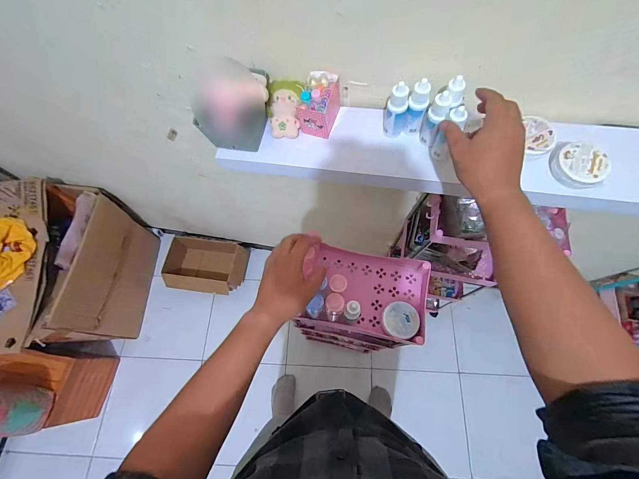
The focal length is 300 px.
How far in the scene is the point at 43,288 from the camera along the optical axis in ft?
3.477

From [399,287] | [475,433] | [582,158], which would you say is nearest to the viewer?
[582,158]

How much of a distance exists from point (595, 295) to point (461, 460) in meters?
1.281

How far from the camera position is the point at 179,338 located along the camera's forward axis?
1535 millimetres

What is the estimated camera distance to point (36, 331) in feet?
3.316

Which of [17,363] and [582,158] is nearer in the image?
[582,158]

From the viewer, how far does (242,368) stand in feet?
1.282

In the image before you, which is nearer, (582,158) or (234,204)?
(582,158)

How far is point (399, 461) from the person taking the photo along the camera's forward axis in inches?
13.03

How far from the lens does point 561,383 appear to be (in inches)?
11.82

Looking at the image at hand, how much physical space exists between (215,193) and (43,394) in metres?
0.913

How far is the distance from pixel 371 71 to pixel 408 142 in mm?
155

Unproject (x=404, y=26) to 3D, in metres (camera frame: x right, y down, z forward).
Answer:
(0.147, -0.371, 0.513)

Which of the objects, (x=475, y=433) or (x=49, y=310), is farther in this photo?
(x=475, y=433)

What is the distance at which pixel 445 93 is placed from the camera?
458mm

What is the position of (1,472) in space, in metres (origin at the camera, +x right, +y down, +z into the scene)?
(-1.273, 0.931, 1.180)

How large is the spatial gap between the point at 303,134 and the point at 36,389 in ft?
3.887

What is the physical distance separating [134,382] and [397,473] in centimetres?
153.0

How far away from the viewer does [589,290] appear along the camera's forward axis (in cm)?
30.3

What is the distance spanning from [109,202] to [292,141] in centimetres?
99.3

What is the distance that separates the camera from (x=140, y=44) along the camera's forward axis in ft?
3.993

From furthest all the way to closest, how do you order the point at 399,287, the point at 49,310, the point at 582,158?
the point at 49,310
the point at 399,287
the point at 582,158

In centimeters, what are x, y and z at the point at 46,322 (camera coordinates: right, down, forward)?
(-92.6, 28.2, 100.2)
